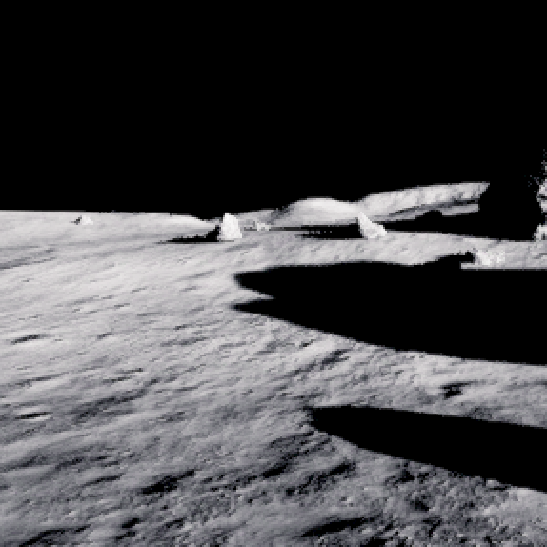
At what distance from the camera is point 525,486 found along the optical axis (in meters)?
9.81

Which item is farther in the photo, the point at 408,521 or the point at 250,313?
the point at 250,313

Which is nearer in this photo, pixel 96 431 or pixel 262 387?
pixel 96 431

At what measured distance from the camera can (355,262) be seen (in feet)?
113

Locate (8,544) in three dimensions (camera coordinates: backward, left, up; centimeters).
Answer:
(-788, 353, -358)

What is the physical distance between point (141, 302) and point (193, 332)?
5.81 metres

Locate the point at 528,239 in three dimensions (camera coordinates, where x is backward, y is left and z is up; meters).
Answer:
(-35.37, -13.89, 1.92)

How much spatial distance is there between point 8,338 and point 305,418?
14.0 meters

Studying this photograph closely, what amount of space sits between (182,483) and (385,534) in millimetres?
3596

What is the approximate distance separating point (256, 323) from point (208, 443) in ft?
42.0

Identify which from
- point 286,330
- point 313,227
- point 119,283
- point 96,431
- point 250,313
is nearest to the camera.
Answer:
point 96,431

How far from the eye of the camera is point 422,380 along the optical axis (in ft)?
57.5

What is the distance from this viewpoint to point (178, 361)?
19.8 m

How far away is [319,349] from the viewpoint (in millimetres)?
21440

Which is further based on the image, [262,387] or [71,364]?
[71,364]

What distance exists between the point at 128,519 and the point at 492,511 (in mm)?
5066

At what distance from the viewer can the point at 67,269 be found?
114 feet

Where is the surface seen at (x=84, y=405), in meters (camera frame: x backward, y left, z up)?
(-15.14, 4.83, -3.34)

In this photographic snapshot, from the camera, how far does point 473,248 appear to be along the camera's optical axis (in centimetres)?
3348

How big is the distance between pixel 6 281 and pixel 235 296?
44.2 feet

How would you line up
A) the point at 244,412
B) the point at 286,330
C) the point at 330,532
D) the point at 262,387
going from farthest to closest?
the point at 286,330
the point at 262,387
the point at 244,412
the point at 330,532

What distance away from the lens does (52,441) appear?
1246 cm

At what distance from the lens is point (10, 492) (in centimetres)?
973
